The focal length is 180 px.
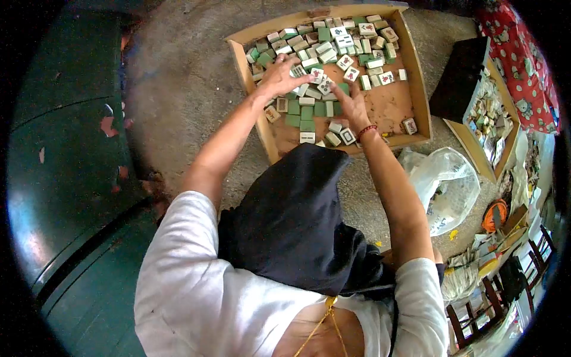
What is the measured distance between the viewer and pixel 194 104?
0.532 metres

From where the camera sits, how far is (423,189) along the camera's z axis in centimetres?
32.4

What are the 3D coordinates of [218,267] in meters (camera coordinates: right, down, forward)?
(-0.067, 0.089, 0.155)

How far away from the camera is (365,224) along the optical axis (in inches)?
22.04

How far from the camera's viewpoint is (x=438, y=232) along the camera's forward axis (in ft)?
1.182

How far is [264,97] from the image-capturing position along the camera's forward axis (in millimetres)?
333

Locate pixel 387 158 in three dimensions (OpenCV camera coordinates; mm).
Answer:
(179, -33, 292)

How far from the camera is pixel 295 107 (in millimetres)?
449

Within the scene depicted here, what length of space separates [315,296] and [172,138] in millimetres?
697

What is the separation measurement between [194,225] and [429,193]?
1.412 ft

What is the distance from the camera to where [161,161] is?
652 millimetres

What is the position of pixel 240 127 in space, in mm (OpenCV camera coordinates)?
(-82, -88, 310)

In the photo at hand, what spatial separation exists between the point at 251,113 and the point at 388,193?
0.283 m

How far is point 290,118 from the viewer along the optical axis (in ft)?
1.501

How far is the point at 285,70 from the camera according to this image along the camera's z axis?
342 mm
